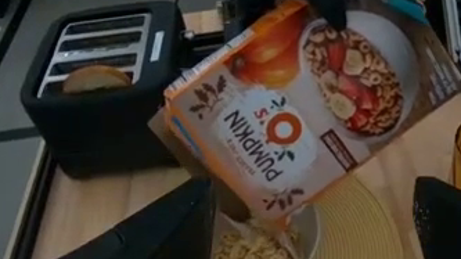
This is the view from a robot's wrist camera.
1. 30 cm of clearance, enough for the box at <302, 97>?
Yes.
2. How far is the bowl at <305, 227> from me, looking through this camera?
58.6 cm.
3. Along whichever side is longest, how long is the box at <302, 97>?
29.3 cm.
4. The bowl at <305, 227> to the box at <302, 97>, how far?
18.6 cm.
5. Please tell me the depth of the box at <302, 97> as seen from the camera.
50.2 cm.
